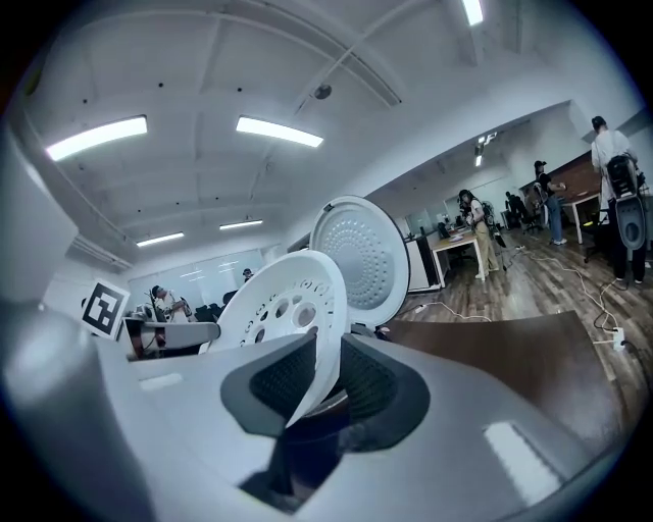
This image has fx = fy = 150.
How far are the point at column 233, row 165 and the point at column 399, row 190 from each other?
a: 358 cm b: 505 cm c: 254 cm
a: 358 cm
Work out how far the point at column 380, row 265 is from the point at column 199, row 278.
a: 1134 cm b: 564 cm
b: 564 cm
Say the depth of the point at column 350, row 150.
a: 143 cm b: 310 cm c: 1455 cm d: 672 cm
b: 310 cm
